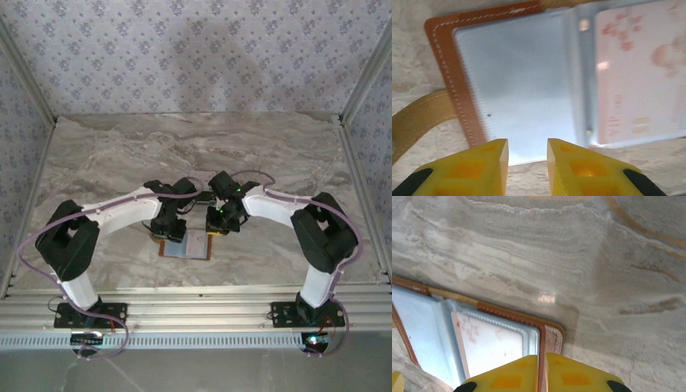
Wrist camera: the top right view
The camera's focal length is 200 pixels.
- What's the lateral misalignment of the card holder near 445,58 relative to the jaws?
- left 4.5 centimeters
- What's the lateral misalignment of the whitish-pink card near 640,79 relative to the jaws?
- right 6.3 centimeters
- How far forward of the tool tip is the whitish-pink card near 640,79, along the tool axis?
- 3.1 centimeters
